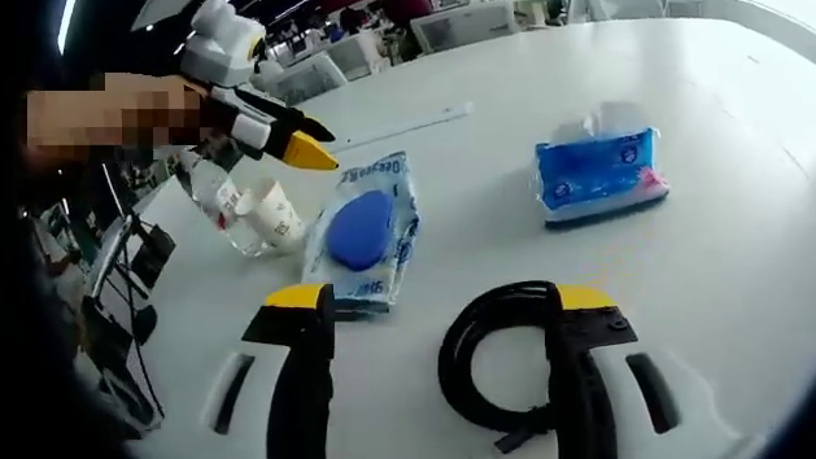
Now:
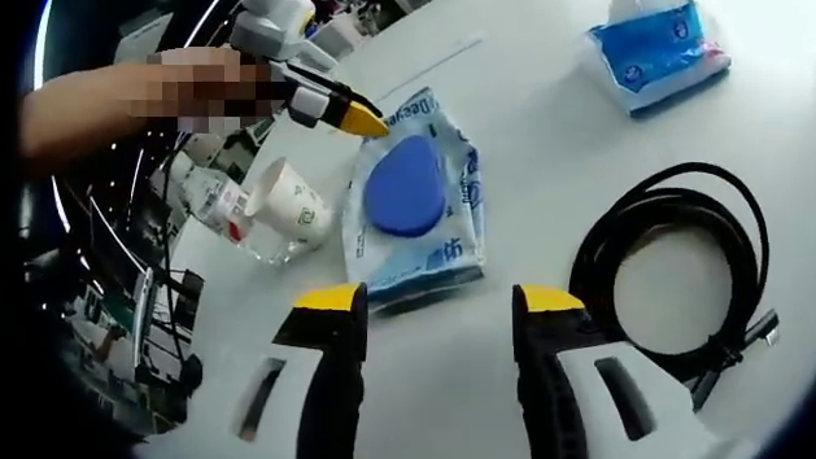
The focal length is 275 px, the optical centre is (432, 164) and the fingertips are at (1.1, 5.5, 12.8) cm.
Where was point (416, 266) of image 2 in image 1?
[349, 291]
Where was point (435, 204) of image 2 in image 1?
[376, 251]
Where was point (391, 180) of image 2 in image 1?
[351, 222]
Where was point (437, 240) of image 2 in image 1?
[368, 278]
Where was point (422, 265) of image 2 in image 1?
[353, 291]
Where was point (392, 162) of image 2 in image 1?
[356, 207]
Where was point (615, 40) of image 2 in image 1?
[554, 160]
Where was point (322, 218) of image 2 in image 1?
[294, 233]
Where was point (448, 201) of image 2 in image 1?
[386, 252]
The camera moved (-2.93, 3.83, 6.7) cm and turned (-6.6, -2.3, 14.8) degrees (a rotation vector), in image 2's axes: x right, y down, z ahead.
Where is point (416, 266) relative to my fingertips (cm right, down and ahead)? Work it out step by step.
Same point in image 1: (349, 291)
Lens distortion: too large to triangulate
Estimated depth ≈ 18.5 cm
Right of the camera ≈ -1.2 cm
Down from the camera ≈ 7.3 cm
Offset = (right, down, depth) - fingertips = (-1.2, 7.3, 18.5) - (1.1, 5.5, 12.8) = (-2.3, 1.8, 5.7) cm
Would closing now pinch that exact spot? no
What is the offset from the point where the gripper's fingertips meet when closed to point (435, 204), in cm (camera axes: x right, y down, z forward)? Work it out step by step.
Same point in image 1: (376, 251)
Lens distortion: too large to triangulate
Estimated depth ≈ 21.7 cm
Right of the camera = (x - centre x) × depth / focal length = (435 - 432) × 21.7 / 275 = 0.2 cm
Down from the camera = (y - centre y) × depth / focal length = (204 - 164) × 21.7 / 275 = 3.2 cm
Offset = (right, down, depth) - fingertips = (0.2, 3.2, 21.7) - (1.1, 5.5, 12.8) = (-0.9, -2.3, 8.9) cm
Would closing now pinch that exact spot? no
